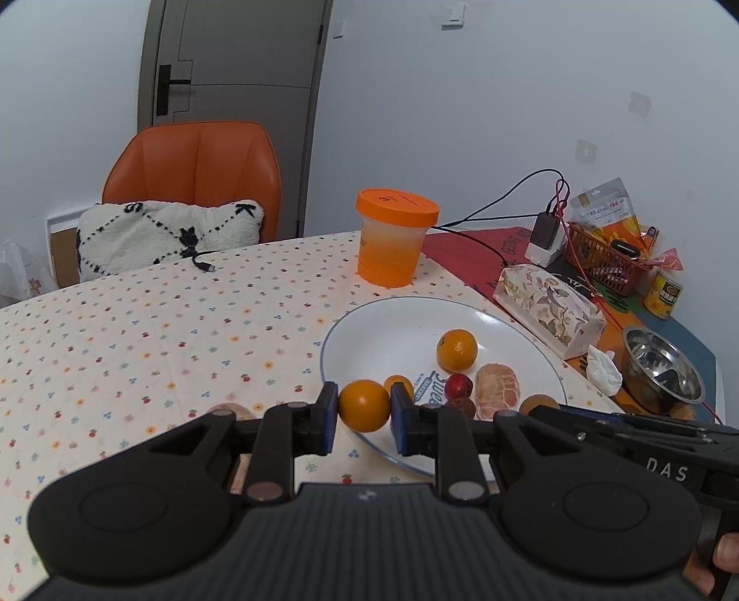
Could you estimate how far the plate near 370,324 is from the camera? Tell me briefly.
It's about 31.7 cm away.
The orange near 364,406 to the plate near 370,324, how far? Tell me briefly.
Approximately 18.1 cm.
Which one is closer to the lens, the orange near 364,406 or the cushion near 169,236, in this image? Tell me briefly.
I'd say the orange.
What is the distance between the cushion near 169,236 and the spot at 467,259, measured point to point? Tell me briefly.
Close to 63.3 cm.
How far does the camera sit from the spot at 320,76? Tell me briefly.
Close to 147.0 cm.
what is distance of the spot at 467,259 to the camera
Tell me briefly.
Approximately 56.2 cm.
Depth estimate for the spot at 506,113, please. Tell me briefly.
81.2 cm from the camera.
